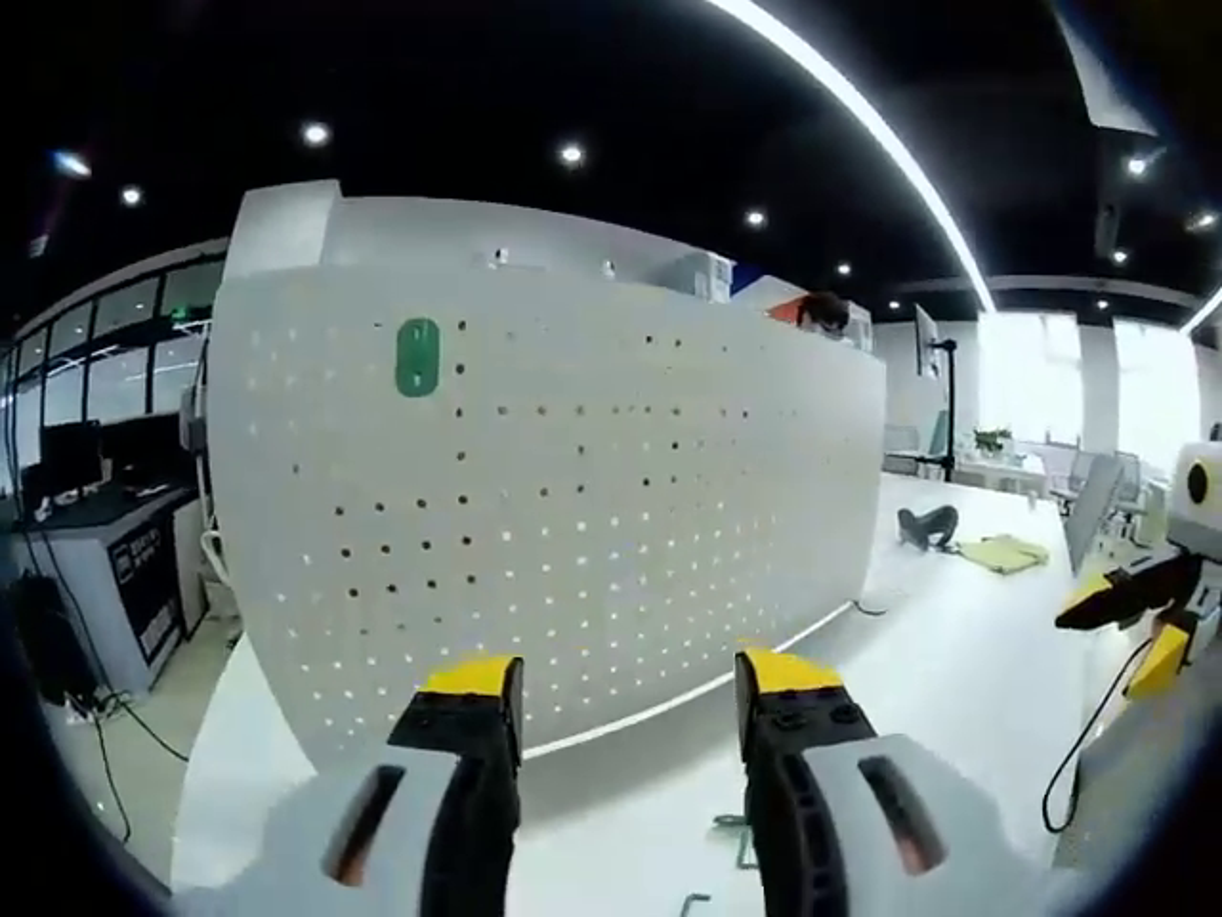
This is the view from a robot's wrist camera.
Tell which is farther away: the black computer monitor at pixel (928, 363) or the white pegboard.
black computer monitor
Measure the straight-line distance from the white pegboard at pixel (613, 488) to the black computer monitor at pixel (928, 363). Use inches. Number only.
84.9
